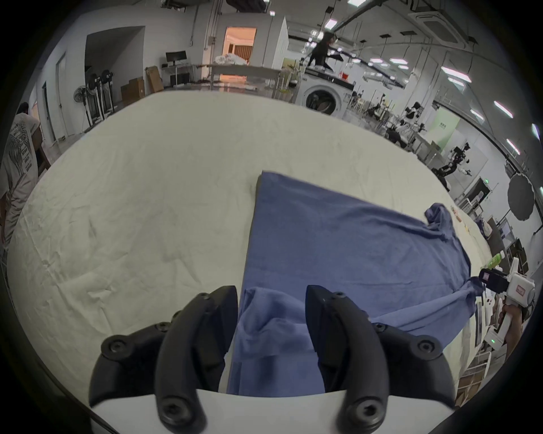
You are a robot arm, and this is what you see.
I want to know how far point <332, 203> is from the camera. In inches, please. -> 10.2
Is point <219, 203> set back farther from the camera than point <270, 117>? Write 1 for yes and 0 for no. -> 0
Point <308, 118> vs point <254, 90>: is the first one farther from the camera? Write 1 for yes and 0 for no. -> 0
Estimate the distance between the camera and point <145, 223>. In inches, please. -> 6.6
Could you estimate how far point <234, 185> is from the camera? In inches, please. -> 9.4
Point <254, 90> from point <270, 117>, distance? In inches, please. -> 179.4
